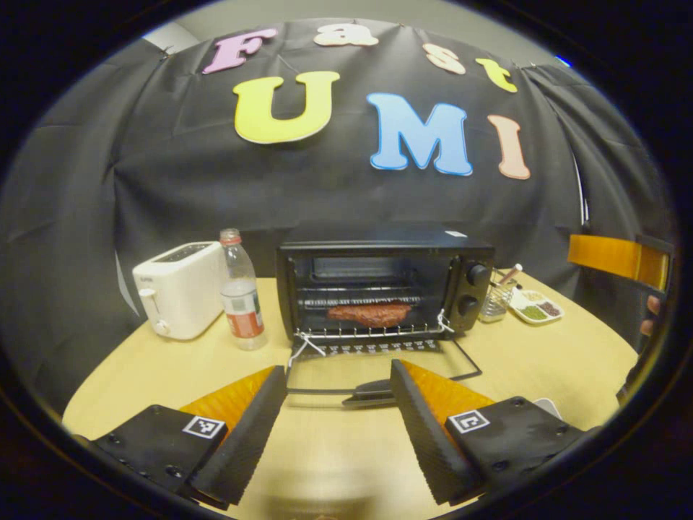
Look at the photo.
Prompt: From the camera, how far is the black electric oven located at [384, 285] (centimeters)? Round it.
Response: 51

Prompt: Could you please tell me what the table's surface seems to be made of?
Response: Light-coloured wood or wood laminate

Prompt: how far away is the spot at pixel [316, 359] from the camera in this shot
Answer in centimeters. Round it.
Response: 34

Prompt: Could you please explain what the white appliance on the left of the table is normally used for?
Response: It looks like a toaster, which is normally used for toasting slices of bread.

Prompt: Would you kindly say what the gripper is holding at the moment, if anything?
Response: The gripper doesn't appear to be holding anything, as its jaws are open and empty.

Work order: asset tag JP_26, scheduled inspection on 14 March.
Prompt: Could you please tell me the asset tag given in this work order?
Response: The asset tag given in the work order is JP_26.

